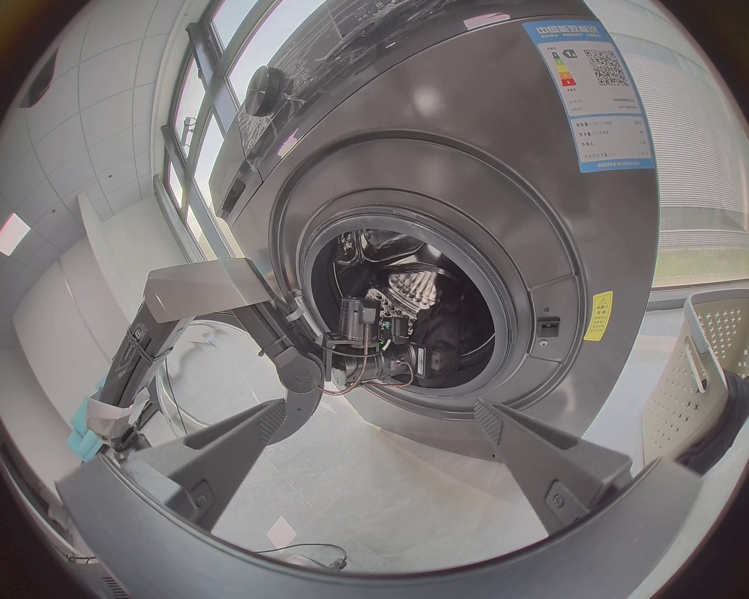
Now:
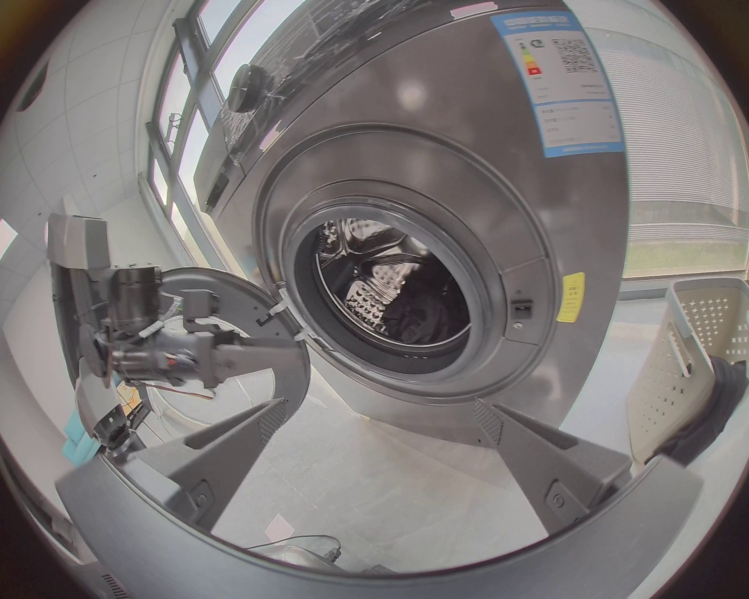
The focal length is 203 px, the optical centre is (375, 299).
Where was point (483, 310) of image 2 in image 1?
[509, 326]
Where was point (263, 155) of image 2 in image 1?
[281, 161]
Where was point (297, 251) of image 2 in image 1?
[315, 260]
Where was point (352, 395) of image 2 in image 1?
[364, 404]
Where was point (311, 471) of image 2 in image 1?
[319, 479]
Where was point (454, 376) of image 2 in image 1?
[472, 391]
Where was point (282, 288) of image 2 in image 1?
[298, 296]
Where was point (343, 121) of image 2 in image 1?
[367, 127]
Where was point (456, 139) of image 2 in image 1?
[488, 149]
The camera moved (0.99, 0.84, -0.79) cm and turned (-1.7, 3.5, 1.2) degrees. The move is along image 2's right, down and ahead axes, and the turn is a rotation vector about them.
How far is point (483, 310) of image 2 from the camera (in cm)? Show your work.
In image 1: (509, 326)
Lens distortion: too large to triangulate
Depth by eye ≈ 20.1 cm
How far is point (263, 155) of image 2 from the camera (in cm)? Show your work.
In image 1: (281, 161)
Lens distortion: too large to triangulate
Depth by eye ≈ 19.0 cm
